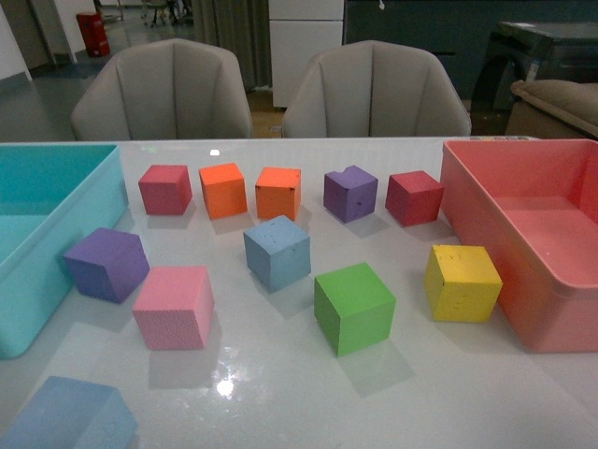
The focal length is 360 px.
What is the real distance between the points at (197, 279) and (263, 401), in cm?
13.8
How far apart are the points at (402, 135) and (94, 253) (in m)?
0.836
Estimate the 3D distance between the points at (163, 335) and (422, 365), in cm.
26.3
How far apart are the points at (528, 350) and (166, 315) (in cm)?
36.8
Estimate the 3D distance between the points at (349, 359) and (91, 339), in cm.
28.0
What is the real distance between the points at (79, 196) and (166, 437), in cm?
30.7
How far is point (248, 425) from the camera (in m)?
0.329
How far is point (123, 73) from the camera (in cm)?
97.1
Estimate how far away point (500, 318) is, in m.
0.402
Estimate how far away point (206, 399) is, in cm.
34.1
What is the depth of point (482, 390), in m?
0.409
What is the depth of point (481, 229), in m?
0.446
